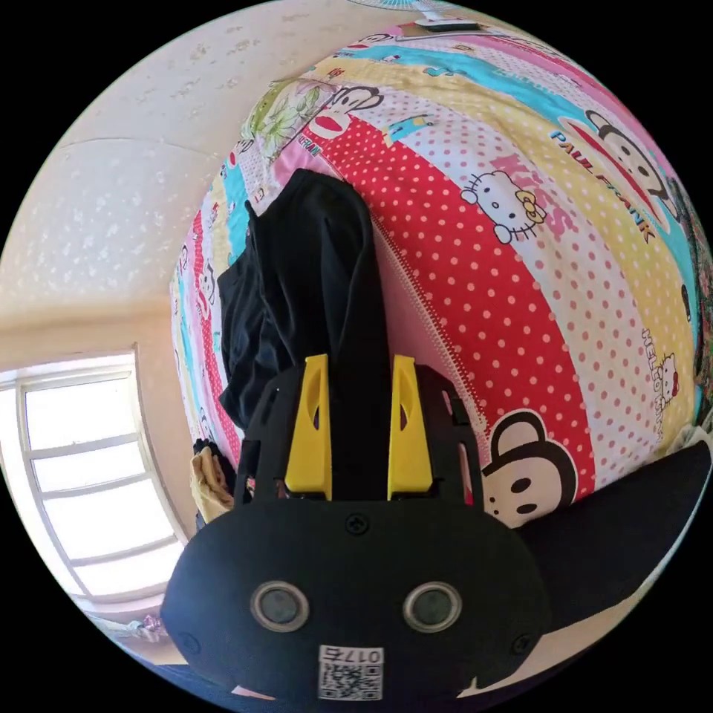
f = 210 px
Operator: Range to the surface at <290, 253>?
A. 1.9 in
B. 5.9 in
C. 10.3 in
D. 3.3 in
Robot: C.
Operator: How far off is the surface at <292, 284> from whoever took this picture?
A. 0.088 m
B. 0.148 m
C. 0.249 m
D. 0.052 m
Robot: C.
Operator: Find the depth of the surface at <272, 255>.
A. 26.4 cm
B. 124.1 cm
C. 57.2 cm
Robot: A.
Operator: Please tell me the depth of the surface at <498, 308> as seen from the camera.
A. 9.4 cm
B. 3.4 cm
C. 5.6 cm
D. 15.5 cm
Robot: D.
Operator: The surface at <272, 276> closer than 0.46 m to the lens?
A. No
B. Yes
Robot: B.
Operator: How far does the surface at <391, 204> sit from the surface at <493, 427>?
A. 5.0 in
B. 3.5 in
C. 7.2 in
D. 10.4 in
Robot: D.
